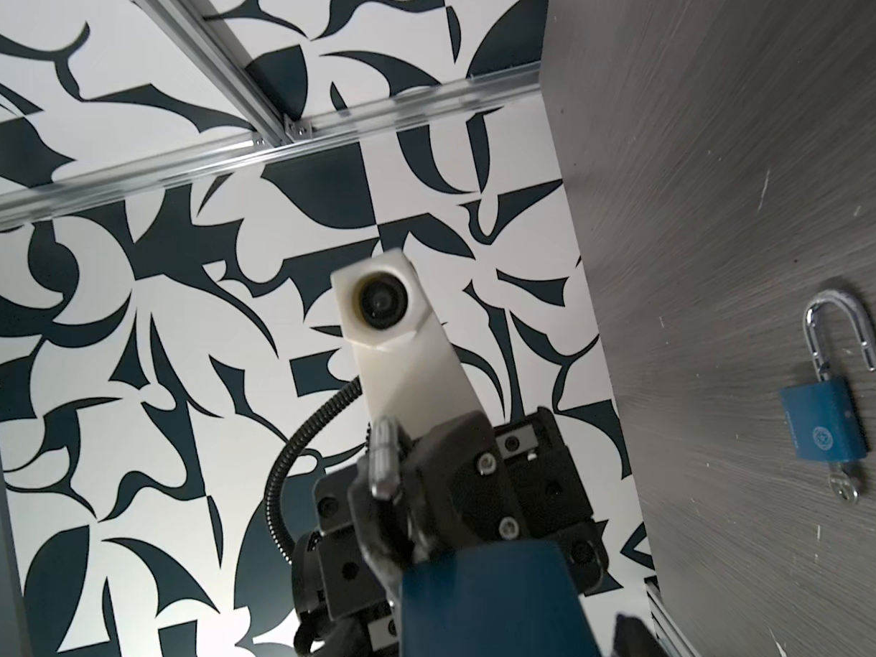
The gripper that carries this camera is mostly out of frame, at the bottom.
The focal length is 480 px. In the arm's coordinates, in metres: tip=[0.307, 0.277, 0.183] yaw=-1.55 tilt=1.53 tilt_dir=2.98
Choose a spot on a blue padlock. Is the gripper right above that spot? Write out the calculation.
Blue padlock: at (504, 648)
Where the gripper would land: right of the picture
Error right in the picture ≈ -0.006 m
Error up in the picture ≈ 0.008 m
Picture right, in the arm's axes = (cos(yaw), sin(yaw)) = (cos(-1.55), sin(-1.55)) = (0.021, -1.000)
Picture up, in the arm's axes = (-sin(yaw), cos(yaw)) = (1.000, 0.021)
Move = error right × picture right + error up × picture up = -0.006 × (0.021, -1.000) + 0.008 × (1.000, 0.021) = (0.008, 0.006) m
Goal = tip + move = (0.307, 0.277) + (0.008, 0.006) = (0.315, 0.283) m
Distance to move = √(0.008² + 0.006²) = 0.010 m
Lined up (within 0.02 m)? 0.010 < 0.02, so yes
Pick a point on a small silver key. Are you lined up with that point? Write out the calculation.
Small silver key: at (845, 486)
Where the gripper would land: right of the picture
Error right in the picture ≈ 0.069 m, ignoring height (the point only appears left of the landing spot because of the viewpoint)
Error up in the picture ≈ -0.122 m
Picture right, in the arm's axes = (cos(yaw), sin(yaw)) = (cos(-1.55), sin(-1.55)) = (0.021, -1.000)
Picture up, in the arm's axes = (-sin(yaw), cos(yaw)) = (1.000, 0.021)
Move = error right × picture right + error up × picture up = 0.069 × (0.021, -1.000) + (-0.122) × (1.000, 0.021) = (-0.121, -0.072) m
Goal = tip + move = (0.307, 0.277) + (-0.121, -0.072) = (0.186, 0.205) m
Distance to move = √((-0.121)² + (-0.072)²) = 0.141 m
Lined up (within 0.02 m)? 0.141 ≥ 0.02, so no
